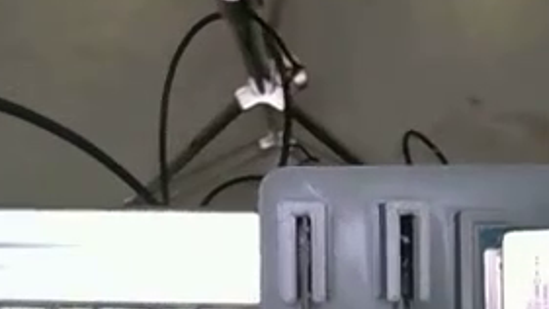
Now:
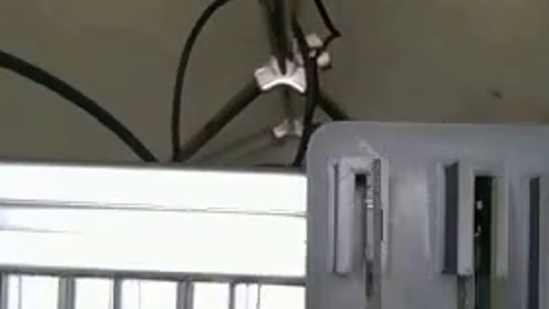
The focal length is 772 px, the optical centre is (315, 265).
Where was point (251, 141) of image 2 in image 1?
[237, 154]
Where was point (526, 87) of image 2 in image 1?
[502, 94]
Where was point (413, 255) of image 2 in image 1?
[352, 282]
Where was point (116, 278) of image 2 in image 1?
[94, 308]
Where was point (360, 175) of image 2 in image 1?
[300, 217]
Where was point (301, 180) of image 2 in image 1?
[255, 219]
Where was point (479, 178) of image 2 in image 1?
[404, 217]
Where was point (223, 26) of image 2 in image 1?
[204, 47]
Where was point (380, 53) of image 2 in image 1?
[360, 66]
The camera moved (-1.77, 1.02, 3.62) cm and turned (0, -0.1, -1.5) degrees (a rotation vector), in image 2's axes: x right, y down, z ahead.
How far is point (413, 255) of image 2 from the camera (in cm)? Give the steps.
Match in image 1: (352, 282)
Lens distortion: small
Corrected for the turn = (352, 282) rotated by (0, 0.1, 1.5) degrees = (353, 283)
Parallax in x = 353 − 413 = -60 px
Pixels from centre = 353 − 315 = 38 px
Depth = (focal length × move right − pixels from centre × move ahead) / parallax = (772 × (-1.77) − 38 × 3.62) / (-60) = (-1366.44 − 137.56) / (-60) = -1504 / (-60) = 25.1 cm
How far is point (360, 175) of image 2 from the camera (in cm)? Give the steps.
Match in image 1: (300, 217)
Lens distortion: small
Corrected for the turn = (300, 217) rotated by (0, 0.1, 1.5) degrees = (303, 217)
Parallax in x = 303 − 360 = -57 px
Pixels from centre = 303 − 315 = -12 px
Depth = (focal length × move right − pixels from centre × move ahead) / parallax = (772 × (-1.77) − (-12) × 3.62) / (-57) = (-1366.44 − (-43.44)) / (-57) = -1323 / (-57) = 23.2 cm
